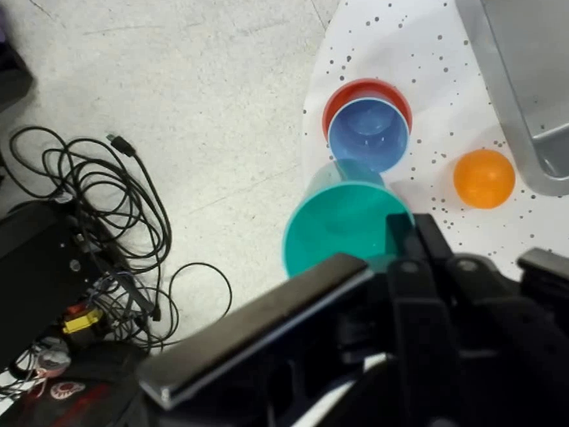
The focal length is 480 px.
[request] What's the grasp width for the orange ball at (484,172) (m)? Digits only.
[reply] 0.040
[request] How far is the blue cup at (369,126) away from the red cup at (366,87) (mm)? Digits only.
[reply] 25
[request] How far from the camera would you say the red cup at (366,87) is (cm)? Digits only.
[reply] 30.1
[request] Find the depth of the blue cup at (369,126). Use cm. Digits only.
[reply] 30.8
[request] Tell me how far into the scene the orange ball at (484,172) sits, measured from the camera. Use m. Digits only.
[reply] 0.324
